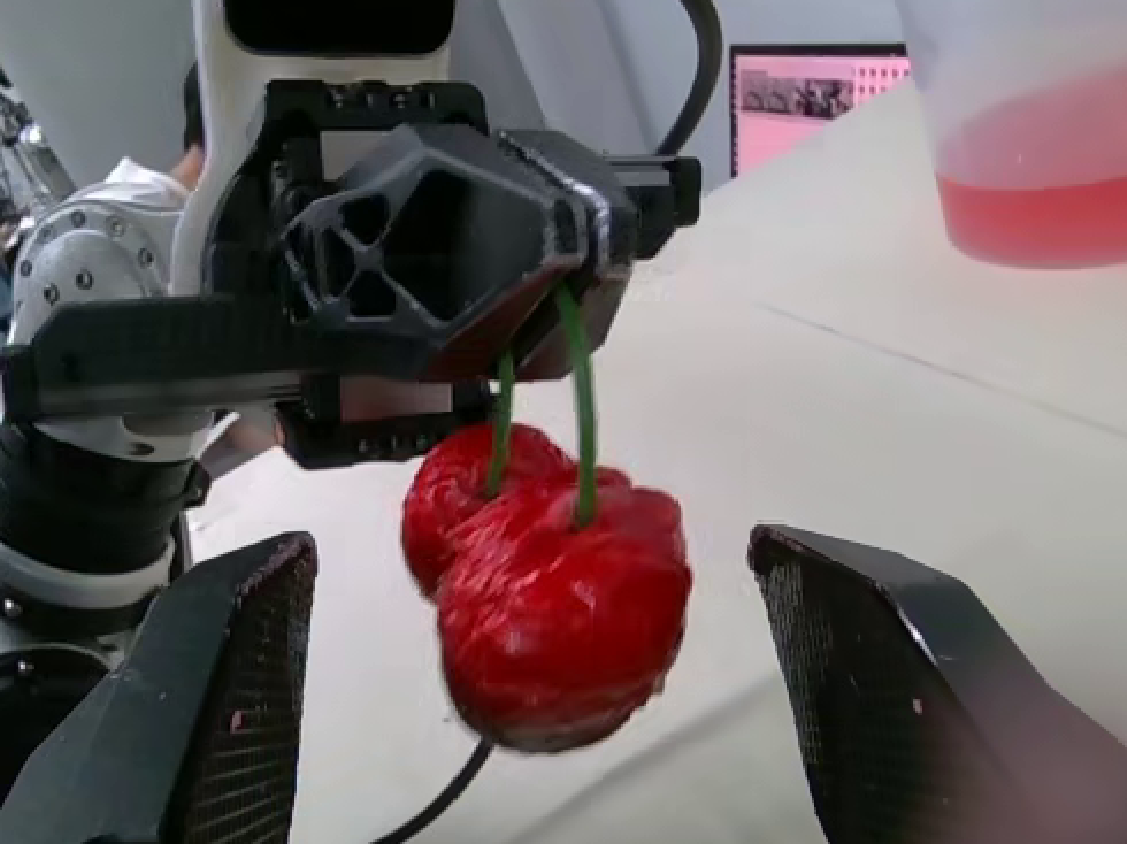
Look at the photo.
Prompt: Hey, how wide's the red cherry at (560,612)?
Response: about 2.4 cm

